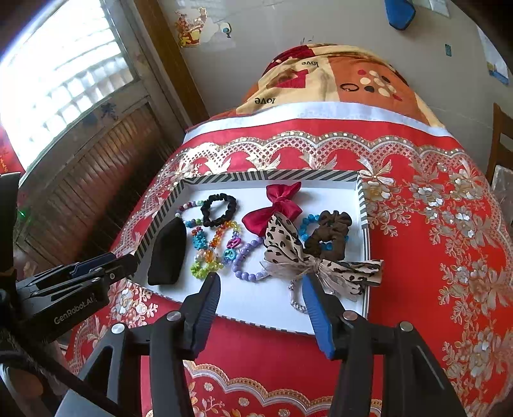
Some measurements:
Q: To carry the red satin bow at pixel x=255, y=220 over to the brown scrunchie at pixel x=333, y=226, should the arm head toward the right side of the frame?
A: yes
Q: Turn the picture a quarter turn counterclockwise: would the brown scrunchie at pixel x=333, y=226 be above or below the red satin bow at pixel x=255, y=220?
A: above
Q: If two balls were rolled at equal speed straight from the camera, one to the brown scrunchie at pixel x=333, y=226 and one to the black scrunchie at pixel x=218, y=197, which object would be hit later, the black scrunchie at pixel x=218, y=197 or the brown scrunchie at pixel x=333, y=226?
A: the black scrunchie
